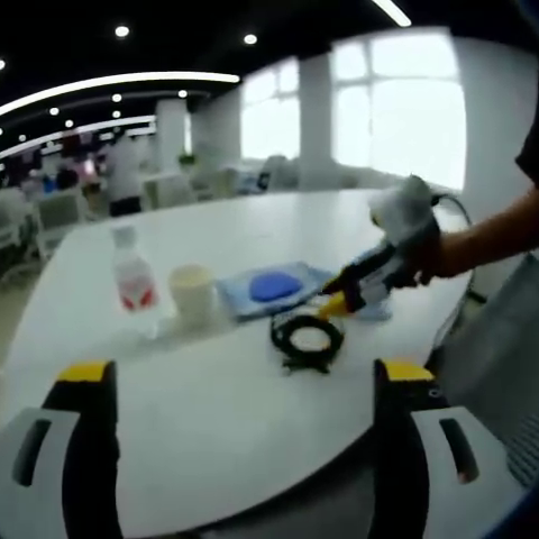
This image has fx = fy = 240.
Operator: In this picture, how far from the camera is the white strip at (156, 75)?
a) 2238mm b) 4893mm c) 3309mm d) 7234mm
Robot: c)
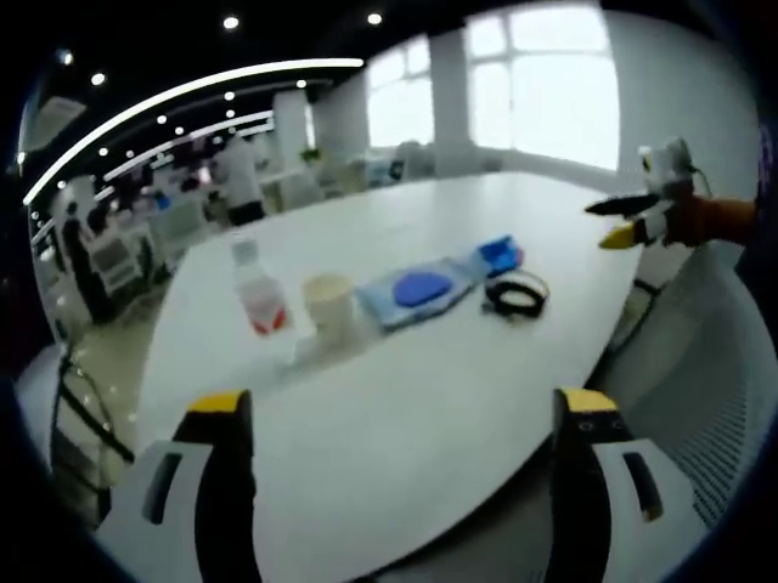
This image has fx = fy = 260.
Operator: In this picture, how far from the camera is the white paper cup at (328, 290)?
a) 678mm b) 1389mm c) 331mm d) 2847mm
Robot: c)
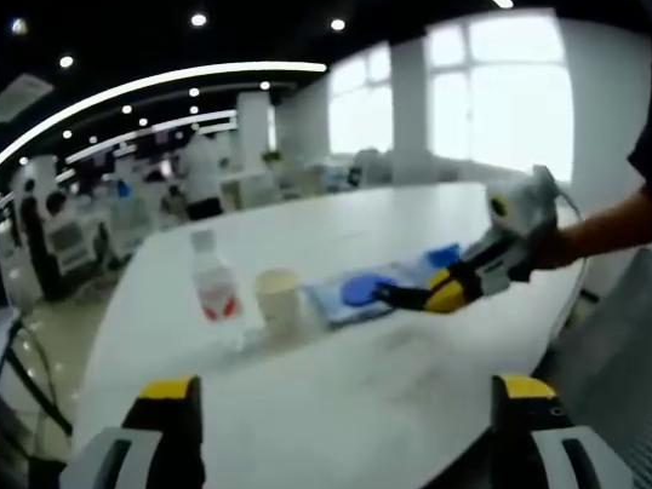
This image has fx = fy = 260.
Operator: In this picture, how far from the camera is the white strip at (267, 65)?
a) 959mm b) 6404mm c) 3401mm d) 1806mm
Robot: c)
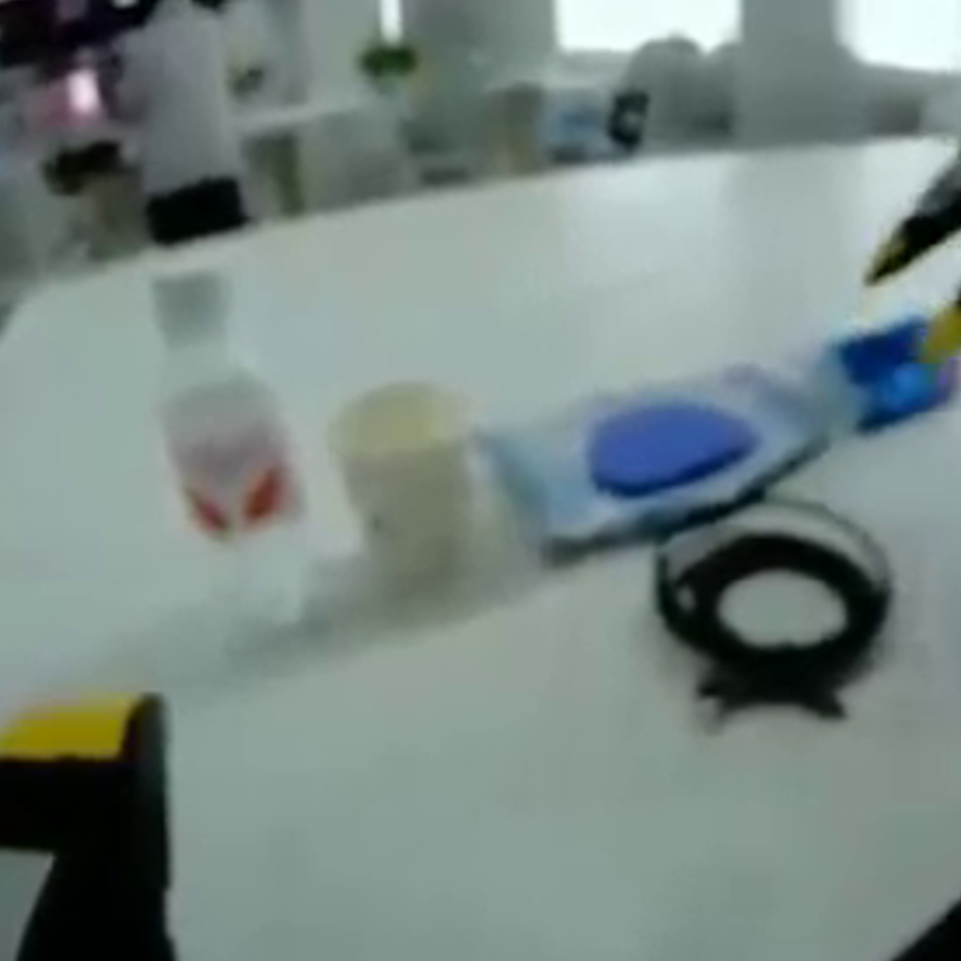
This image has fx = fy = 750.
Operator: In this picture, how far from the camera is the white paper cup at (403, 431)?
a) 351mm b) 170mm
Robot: a)
